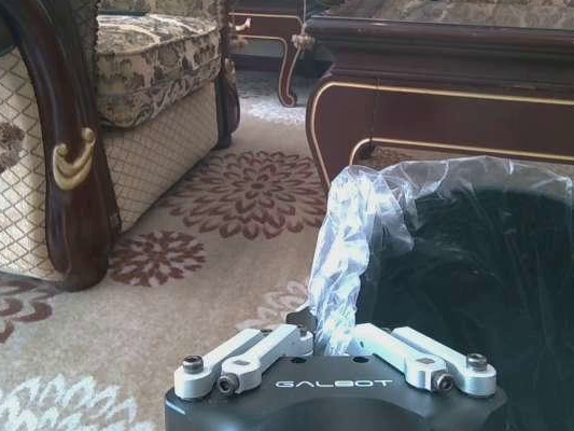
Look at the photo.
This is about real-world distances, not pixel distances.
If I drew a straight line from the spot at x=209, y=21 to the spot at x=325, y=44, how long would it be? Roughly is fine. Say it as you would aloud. sixty-seven centimetres
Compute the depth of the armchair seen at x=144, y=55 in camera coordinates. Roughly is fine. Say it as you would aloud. eighty-six centimetres
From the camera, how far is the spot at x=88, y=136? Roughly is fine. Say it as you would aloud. seventy-six centimetres
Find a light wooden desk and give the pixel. not in view
